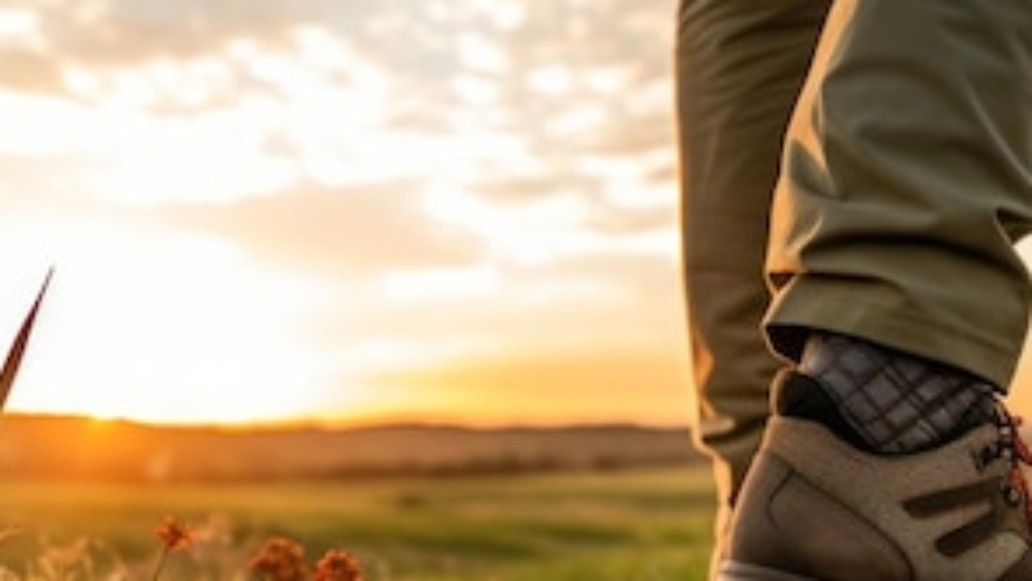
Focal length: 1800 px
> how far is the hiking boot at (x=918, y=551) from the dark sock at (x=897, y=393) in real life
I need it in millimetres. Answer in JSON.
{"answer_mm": 98}
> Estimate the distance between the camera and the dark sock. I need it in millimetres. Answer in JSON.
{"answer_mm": 1090}
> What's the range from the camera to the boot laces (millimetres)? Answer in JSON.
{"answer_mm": 1161}
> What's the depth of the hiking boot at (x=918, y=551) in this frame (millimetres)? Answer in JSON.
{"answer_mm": 1104}
